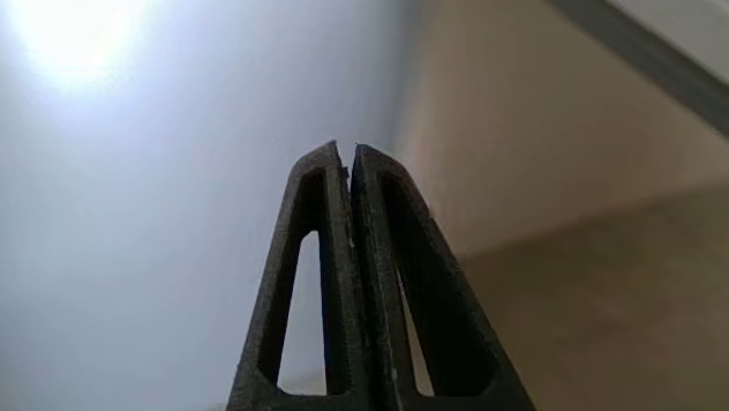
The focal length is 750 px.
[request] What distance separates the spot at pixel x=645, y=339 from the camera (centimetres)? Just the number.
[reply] 134.2
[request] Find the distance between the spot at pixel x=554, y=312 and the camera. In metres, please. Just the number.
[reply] 1.359
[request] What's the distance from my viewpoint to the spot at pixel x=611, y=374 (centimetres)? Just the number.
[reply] 128.7
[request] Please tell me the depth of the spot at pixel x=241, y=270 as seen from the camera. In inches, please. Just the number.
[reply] 36.5
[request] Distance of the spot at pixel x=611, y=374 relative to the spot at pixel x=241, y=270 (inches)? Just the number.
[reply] 27.3
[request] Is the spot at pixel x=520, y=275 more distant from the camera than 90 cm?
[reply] Yep.
